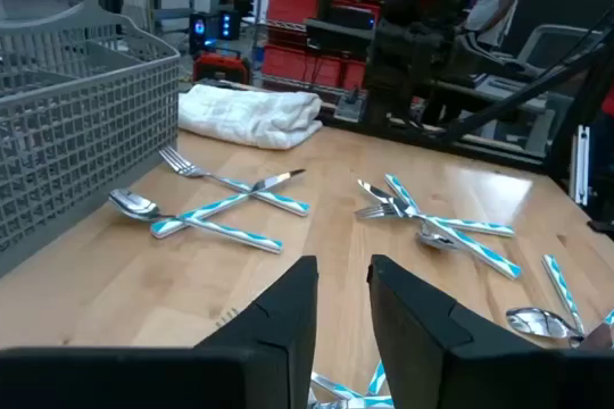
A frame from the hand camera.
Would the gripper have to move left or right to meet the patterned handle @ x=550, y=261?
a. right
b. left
a.
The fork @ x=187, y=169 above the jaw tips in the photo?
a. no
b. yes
b.
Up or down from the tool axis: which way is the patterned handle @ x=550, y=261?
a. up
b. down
b.
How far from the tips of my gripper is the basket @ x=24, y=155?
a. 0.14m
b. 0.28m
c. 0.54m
b.
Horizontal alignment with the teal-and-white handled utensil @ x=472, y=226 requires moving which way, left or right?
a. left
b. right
b.
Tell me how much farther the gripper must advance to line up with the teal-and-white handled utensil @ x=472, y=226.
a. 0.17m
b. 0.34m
b.
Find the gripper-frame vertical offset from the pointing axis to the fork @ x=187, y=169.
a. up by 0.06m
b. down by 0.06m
b.
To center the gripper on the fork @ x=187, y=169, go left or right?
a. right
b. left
b.
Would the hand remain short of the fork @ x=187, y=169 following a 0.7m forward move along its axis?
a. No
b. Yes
a.
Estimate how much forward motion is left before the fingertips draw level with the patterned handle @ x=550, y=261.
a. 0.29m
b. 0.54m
a.
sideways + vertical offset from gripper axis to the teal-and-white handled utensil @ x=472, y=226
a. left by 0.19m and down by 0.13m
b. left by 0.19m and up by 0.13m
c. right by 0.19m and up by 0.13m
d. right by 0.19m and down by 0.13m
d.
